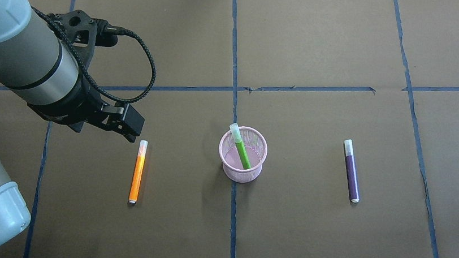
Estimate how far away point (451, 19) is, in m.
0.97
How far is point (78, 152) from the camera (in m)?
0.84
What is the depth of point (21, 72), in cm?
38.7
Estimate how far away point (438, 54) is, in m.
0.93
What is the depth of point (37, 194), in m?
0.81
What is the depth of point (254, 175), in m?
0.81
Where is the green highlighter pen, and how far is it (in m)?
(234, 129), 0.756 m
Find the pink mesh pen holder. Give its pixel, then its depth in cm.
(255, 153), 83.2 cm
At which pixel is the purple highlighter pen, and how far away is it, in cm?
(352, 175), 81.7 cm
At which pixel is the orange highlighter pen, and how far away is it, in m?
(142, 148), 0.841 m
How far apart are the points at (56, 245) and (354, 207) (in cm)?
59.3
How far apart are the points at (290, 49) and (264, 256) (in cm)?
47.3
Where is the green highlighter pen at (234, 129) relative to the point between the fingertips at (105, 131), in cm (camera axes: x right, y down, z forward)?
20.1, -0.5, 13.1
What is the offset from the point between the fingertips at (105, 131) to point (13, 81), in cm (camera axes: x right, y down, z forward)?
-1.3, -4.7, -22.8
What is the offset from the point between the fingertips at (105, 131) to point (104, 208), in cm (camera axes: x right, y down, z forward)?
-6.2, 15.3, 17.2
